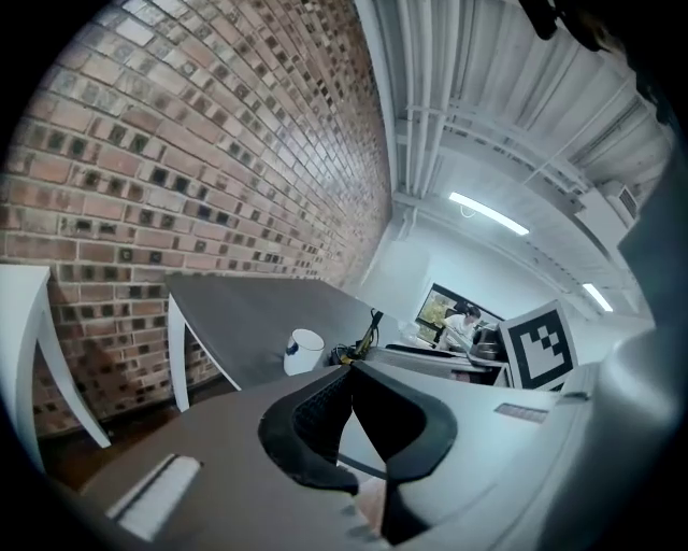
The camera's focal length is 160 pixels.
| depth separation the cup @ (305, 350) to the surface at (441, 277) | 2.708 m |
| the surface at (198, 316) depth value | 0.320 m |
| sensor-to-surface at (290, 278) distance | 1.084 m |
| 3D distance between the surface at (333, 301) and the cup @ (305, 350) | 0.724 m |
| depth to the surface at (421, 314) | 3.181 m |
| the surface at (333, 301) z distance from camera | 1.014 m |
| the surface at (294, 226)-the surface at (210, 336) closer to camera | the surface at (210, 336) |
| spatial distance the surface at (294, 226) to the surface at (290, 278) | 0.367 m |
